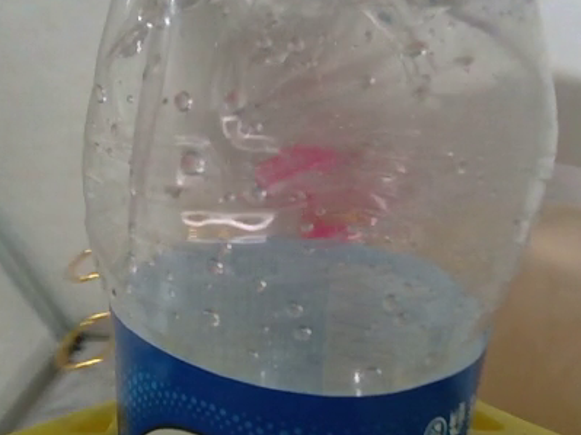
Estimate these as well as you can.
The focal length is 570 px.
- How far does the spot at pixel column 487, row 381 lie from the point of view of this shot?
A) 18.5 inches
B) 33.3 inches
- A
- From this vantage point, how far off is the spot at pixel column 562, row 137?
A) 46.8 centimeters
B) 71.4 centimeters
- A
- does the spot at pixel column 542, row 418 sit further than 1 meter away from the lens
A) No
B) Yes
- A
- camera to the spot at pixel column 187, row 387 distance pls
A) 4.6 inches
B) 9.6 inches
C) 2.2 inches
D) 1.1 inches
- C
